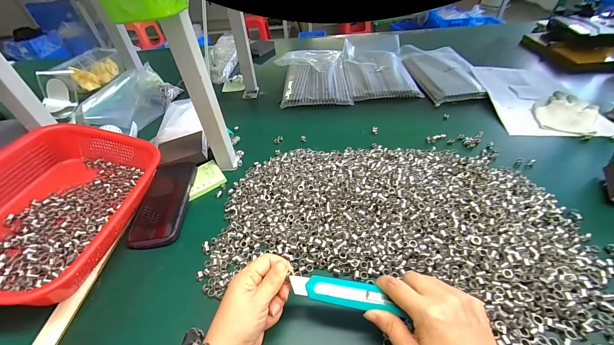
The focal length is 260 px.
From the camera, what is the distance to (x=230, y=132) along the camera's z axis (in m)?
0.604

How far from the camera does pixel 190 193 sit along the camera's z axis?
1.549 feet

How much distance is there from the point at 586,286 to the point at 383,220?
0.241 meters

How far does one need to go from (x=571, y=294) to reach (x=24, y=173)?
78.6 centimetres

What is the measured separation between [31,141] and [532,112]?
975 millimetres

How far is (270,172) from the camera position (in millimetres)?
479

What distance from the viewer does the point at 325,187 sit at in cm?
43.0

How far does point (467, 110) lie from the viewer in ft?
2.117

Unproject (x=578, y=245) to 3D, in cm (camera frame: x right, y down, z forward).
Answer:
(36.1, 9.7, 35.1)

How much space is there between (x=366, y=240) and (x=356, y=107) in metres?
0.403

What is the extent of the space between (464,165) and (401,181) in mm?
139

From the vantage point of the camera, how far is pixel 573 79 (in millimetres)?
801

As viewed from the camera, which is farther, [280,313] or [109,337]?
[109,337]

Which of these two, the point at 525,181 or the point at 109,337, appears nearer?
the point at 109,337

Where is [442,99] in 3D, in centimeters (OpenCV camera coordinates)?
(33.5, -18.1, 65.1)

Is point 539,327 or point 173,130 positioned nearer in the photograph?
point 539,327

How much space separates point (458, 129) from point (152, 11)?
0.579 m

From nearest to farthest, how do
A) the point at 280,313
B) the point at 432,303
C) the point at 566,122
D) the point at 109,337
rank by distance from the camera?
the point at 432,303
the point at 280,313
the point at 109,337
the point at 566,122

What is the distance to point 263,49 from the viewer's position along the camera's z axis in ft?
3.391

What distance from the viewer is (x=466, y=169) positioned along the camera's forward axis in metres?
0.458

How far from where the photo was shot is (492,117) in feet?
2.026

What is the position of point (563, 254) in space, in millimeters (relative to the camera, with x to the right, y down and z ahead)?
(331, 106, 341)

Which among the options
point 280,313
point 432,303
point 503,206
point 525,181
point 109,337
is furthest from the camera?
point 525,181
